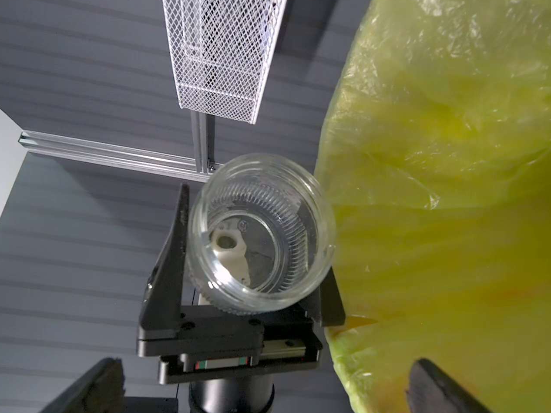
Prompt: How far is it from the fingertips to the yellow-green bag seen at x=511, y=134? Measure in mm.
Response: ~247 mm

